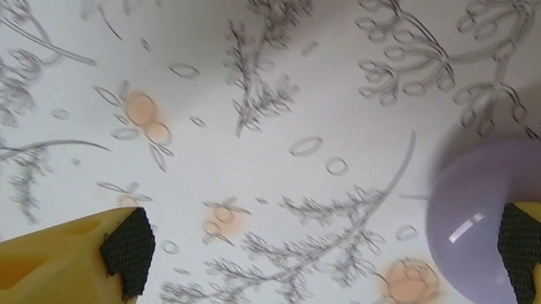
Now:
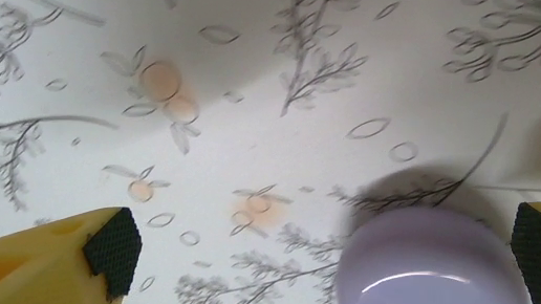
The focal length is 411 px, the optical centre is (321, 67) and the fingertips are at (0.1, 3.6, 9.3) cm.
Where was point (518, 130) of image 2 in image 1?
[426, 146]
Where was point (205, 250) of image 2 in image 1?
[183, 258]
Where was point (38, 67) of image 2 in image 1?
[46, 100]
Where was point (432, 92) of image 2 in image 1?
[353, 115]
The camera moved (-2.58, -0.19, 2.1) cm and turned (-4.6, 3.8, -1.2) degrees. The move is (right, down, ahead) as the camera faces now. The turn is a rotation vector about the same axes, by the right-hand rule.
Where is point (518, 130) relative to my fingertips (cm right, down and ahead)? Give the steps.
In image 1: (426, 146)
Lens distortion: small
Without the rotation = (426, 146) rotated by (4.6, -3.8, 1.2) degrees = (395, 113)
Disparity in x = 395 - 518 = -123 px
Pixels from centre = 395 - 321 = 74 px
Depth = (focal length · move right - pixels from centre · move ahead) / disparity = (411 · (-2.58) - 74 · 2.1) / (-123) = (-1060.38 - 155.4) / (-123) = -1215.78 / (-123) = 9.9 cm
Right of the camera = (x - centre x) · depth / focal length = (518 - 321) · 9.9 / 411 = 4.7 cm
Down from the camera = (y - centre y) · depth / focal length = (130 - 67) · 9.9 / 411 = 1.5 cm
From the fingertips = (right, down, depth) - fingertips = (4.7, 1.5, 9.9) - (0.1, 3.6, 9.3) = (4.6, -2.1, 0.6) cm
Between the fingers? maybe
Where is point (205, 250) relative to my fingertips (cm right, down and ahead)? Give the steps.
In image 1: (183, 258)
Lens distortion: small
Without the rotation = (183, 258) rotated by (4.6, -3.8, 1.2) degrees = (153, 220)
Disparity in x = 153 - 205 = -52 px
Pixels from centre = 153 - 321 = -168 px
Depth = (focal length · move right - pixels from centre · move ahead) / disparity = (411 · (-2.58) - (-168) · 2.1) / (-52) = (-1060.38 - (-352.8)) / (-52) = -707.58 / (-52) = 13.6 cm
Right of the camera = (x - centre x) · depth / focal length = (205 - 321) · 13.6 / 411 = -3.8 cm
Down from the camera = (y - centre y) · depth / focal length = (250 - 67) · 13.6 / 411 = 6.1 cm
From the fingertips = (right, down, depth) - fingertips = (-3.8, 6.1, 13.6) - (0.1, 3.6, 9.3) = (-3.9, 2.5, 4.3) cm
Between the fingers? no
